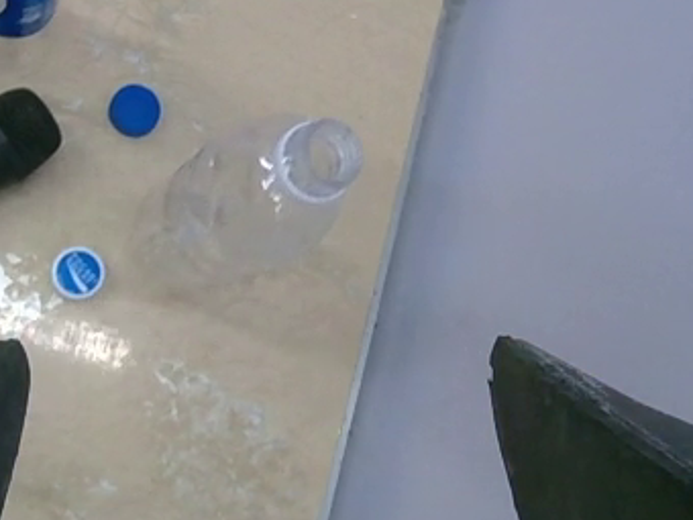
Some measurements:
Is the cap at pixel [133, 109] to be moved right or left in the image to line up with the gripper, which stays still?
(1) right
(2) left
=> 1
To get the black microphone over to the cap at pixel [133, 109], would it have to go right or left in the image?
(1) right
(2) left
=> 1
